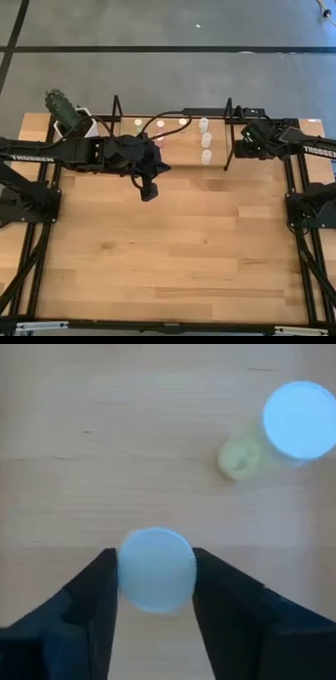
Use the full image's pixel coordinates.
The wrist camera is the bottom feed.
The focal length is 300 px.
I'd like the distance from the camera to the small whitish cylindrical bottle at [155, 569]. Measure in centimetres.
Approximately 9.6 cm.
